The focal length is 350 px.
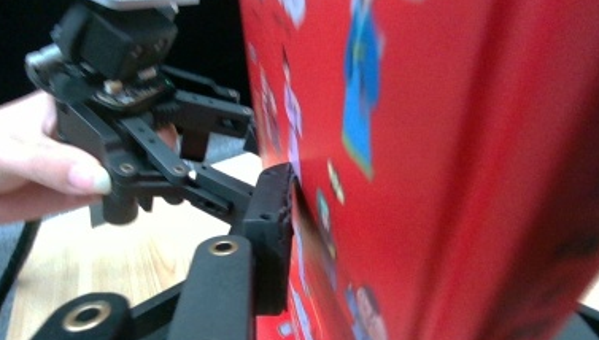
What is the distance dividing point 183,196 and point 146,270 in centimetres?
17.9

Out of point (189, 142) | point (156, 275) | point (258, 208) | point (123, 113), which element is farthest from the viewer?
point (156, 275)

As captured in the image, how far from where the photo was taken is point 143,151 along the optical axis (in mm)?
172

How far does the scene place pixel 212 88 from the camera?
0.750ft

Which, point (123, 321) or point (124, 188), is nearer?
point (123, 321)

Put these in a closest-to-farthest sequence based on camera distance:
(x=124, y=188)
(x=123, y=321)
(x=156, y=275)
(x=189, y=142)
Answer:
1. (x=123, y=321)
2. (x=124, y=188)
3. (x=189, y=142)
4. (x=156, y=275)

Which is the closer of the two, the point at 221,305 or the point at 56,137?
the point at 221,305

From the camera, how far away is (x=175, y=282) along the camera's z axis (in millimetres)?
297

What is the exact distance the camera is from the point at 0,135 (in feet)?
0.588

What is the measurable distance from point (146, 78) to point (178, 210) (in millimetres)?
196

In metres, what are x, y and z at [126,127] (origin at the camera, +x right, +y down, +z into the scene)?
(-0.086, -0.021, 0.172)

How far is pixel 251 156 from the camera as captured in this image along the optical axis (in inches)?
17.11

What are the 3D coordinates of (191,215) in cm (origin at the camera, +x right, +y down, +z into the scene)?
(-11.2, 4.7, 36.1)

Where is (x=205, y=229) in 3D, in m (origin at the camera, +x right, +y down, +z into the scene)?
(-0.092, 0.059, 0.343)

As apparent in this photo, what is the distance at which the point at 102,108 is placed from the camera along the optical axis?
0.571 ft

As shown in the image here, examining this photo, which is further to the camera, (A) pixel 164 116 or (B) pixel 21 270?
(B) pixel 21 270

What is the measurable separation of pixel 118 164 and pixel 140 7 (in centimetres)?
7.8

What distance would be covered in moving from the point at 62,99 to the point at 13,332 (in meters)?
0.221

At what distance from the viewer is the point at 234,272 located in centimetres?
6.9

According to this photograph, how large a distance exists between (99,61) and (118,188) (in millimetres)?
67

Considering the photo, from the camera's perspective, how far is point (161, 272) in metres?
0.307

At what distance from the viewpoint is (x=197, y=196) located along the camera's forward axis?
0.539ft

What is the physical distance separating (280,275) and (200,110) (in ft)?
0.504
